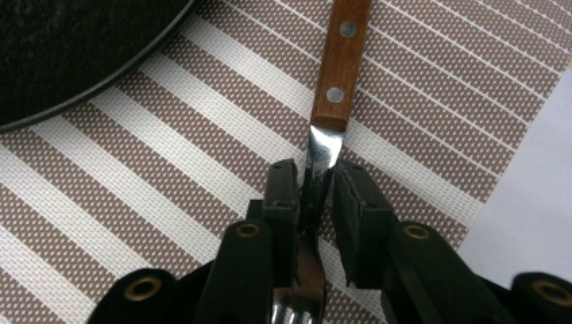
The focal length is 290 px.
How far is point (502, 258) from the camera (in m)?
0.107
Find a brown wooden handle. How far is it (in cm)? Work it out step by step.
Location: (335, 58)
Endpoints: (323, 59), (358, 66)
Size in pixels = √((358 − 323)² + (66 − 59)²) = 36 px
True size ≈ 1.1 cm
Distance from the camera = focal length × true size / size in pixels = 290 × 1.1 / 36 = 8.9 cm
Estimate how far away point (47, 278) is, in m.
0.111
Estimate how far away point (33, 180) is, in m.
0.117
